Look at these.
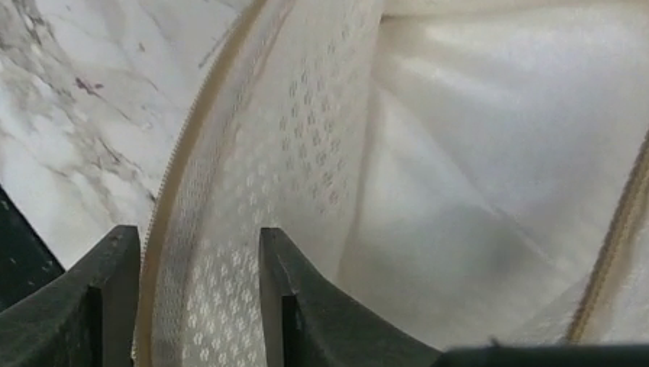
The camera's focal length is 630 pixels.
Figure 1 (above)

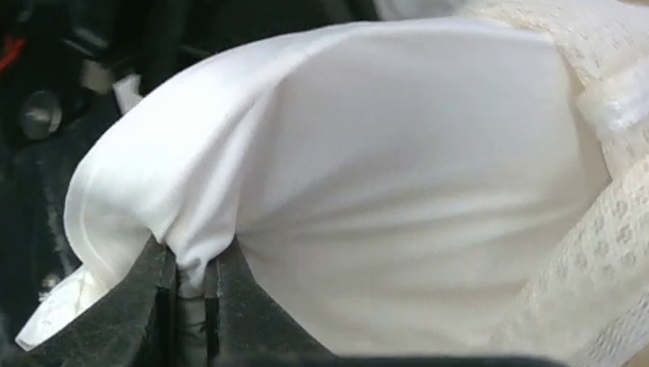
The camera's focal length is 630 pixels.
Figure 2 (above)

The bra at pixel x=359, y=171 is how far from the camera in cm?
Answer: ~14.8 centimetres.
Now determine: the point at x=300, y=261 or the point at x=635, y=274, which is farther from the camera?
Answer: The point at x=635, y=274.
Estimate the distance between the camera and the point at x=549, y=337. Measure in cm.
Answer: ~19.3 centimetres.
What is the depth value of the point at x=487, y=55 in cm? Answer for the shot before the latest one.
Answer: ~17.4 centimetres.
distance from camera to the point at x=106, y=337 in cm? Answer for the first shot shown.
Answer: ~9.6 centimetres.
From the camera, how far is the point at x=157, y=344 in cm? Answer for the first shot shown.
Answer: ~15.5 centimetres.
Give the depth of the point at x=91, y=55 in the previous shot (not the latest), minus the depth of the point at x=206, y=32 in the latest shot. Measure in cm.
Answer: 7.6 centimetres.
